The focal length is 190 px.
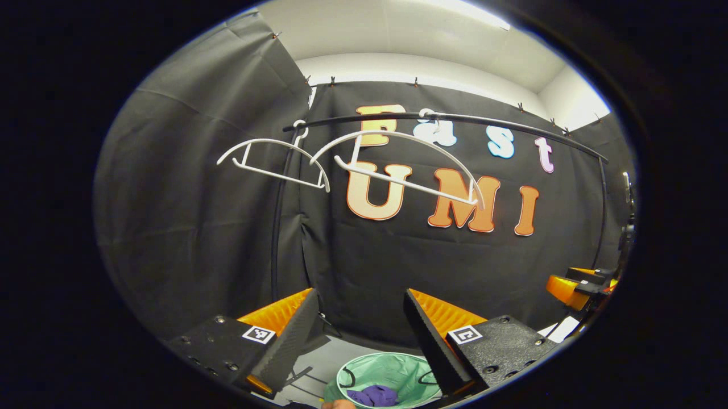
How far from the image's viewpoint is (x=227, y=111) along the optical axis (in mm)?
368

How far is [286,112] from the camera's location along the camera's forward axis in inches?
28.70

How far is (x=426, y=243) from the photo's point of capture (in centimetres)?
77.1

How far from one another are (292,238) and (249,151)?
516 millimetres

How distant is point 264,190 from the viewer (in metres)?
0.672

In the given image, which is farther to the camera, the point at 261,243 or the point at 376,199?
the point at 376,199

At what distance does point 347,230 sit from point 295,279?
411 mm

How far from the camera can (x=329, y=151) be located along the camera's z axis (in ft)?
3.051

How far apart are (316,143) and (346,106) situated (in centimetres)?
30.7

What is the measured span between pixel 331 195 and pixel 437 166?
1.789 ft

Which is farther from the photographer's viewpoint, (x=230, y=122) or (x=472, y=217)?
(x=472, y=217)

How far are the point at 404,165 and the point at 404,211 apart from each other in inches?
9.74

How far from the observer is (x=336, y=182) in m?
0.913

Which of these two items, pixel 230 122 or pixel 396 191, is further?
pixel 396 191

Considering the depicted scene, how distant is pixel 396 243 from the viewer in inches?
31.71

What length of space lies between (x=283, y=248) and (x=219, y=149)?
1.978ft

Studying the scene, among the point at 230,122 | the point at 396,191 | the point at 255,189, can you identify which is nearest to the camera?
the point at 230,122

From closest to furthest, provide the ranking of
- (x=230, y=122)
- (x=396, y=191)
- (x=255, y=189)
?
(x=230, y=122) → (x=255, y=189) → (x=396, y=191)

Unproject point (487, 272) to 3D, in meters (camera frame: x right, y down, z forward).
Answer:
(0.609, 0.364, 0.686)

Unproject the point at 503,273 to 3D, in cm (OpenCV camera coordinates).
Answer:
(68.5, 36.6, 63.6)

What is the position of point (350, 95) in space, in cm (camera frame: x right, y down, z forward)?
(-7.4, -76.9, 90.3)

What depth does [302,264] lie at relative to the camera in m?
0.903

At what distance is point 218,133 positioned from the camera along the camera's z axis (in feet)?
1.213
